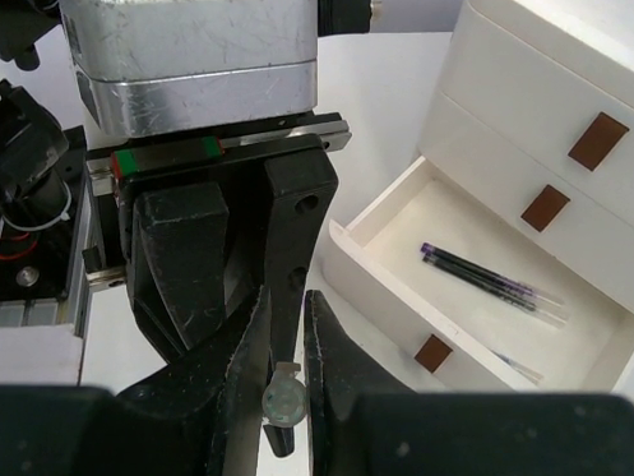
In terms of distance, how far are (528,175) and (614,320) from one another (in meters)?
0.176

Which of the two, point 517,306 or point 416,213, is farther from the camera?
point 416,213

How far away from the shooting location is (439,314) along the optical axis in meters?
0.381

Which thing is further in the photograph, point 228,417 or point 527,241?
point 527,241

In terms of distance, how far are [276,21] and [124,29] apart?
0.022 meters

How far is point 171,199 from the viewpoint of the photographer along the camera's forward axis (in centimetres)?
11.8

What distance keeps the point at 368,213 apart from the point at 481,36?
0.158m

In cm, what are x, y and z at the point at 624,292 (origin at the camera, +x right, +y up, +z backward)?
(24.4, -4.4, -39.6)

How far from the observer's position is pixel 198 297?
14.0 centimetres

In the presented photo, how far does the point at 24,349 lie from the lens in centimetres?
42.3

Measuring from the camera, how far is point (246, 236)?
150mm

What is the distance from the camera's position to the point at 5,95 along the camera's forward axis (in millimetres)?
374

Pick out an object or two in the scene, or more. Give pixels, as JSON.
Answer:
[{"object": "clear pen cap", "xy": [286, 401]}]

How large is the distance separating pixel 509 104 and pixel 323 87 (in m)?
0.281

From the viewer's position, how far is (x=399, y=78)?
607 mm

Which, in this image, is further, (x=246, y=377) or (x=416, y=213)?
(x=416, y=213)

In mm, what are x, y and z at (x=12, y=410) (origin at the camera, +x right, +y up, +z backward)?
(-20, -12, -33)

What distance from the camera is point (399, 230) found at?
496 mm
